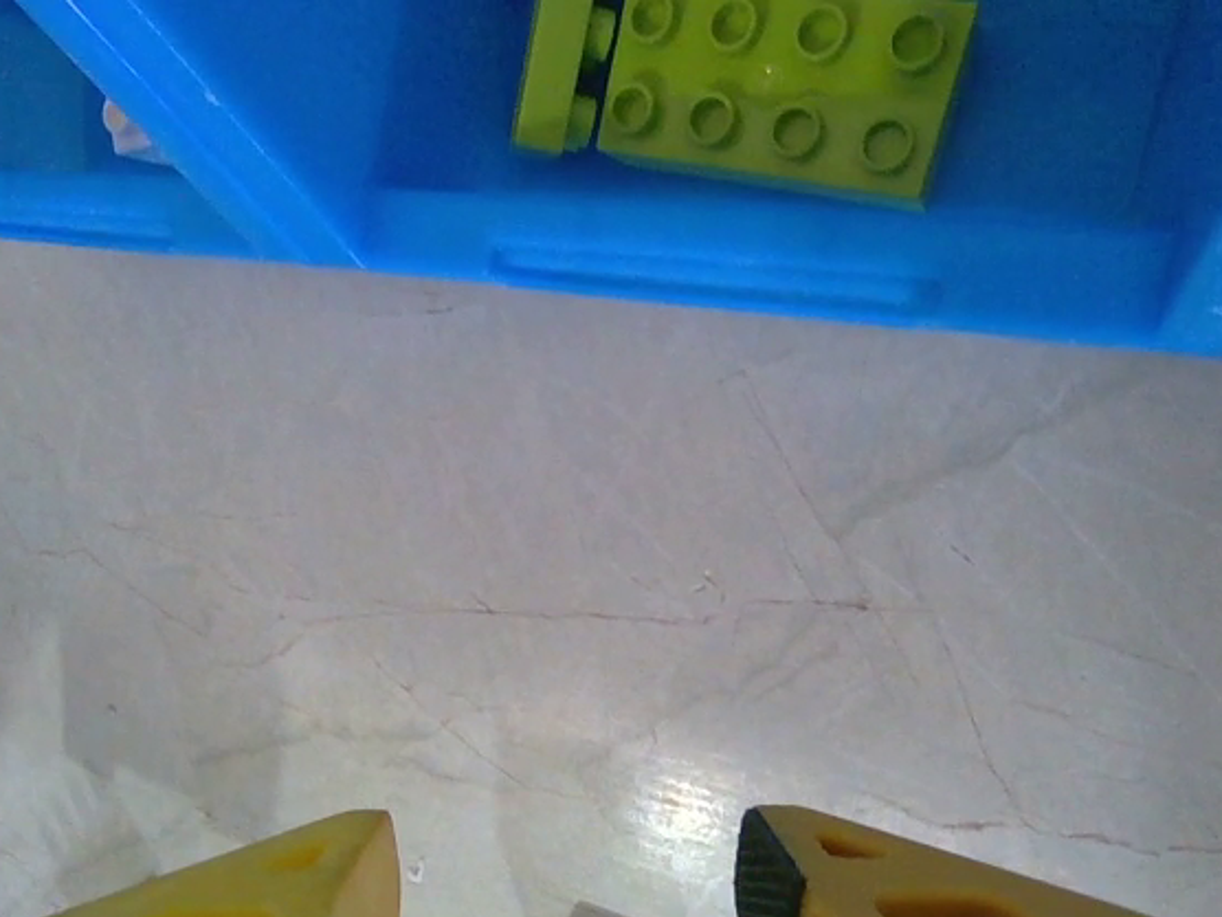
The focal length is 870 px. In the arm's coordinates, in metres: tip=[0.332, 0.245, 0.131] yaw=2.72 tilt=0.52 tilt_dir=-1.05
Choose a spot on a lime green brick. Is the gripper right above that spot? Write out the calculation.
Lime green brick: at (796, 93)
Going straight down, the gripper lands at: (783, 607)
Gap right in the picture ~ 0.004 m
Gap up in the picture ~ 0.103 m
Picture right, in the arm's axes = (cos(yaw), sin(yaw)) = (cos(2.72), sin(2.72)) = (-0.912, 0.409)
Picture up, in the arm's axes = (-sin(yaw), cos(yaw)) = (-0.409, -0.912)
Move = gap right * picture right + gap up * picture up = 0.004 * (-0.912, 0.409) + 0.103 * (-0.409, -0.912) = (-0.046, -0.092) m
Goal = tip + move = (0.332, 0.245) + (-0.046, -0.092) = (0.286, 0.153) m
Length of the move = sqrt((-0.046)**2 + (-0.092)**2) = 0.103 m
Lined up (within 0.02 m)? 0.103 >= 0.02, so no
